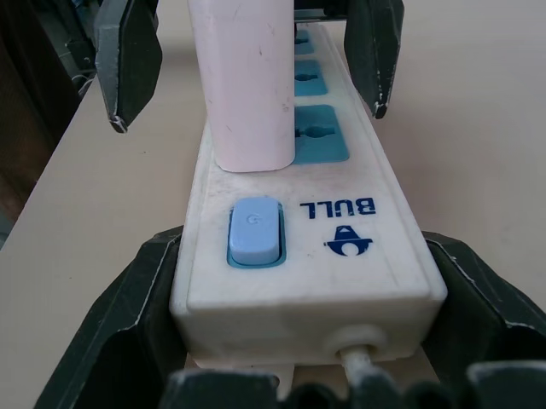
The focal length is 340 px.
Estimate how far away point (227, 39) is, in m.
0.07
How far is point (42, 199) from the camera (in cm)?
15.8
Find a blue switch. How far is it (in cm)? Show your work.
Pixel: (254, 246)
Edge pixels: (229, 231), (279, 231)
Span in pixels = 279 - 229 = 50 px
Physical span ≈ 1.1 cm
Depth = focal length × physical span / span in pixels = 340 × 1.1 / 50 = 7.5 cm
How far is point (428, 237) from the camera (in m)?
0.08
